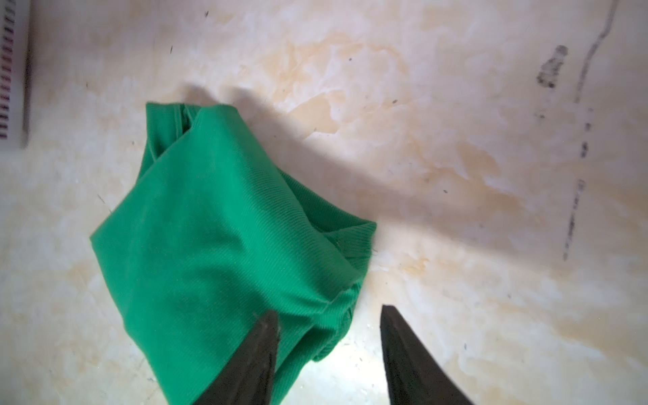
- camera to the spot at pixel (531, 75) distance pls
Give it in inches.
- 5.2 in
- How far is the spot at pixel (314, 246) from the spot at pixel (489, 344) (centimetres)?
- 12.0 cm
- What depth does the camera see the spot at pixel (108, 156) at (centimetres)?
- 24.4 cm
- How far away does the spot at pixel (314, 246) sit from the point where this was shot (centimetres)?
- 12.7 cm
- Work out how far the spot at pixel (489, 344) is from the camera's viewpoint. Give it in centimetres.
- 13.7 cm
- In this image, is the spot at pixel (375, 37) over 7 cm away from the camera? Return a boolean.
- true
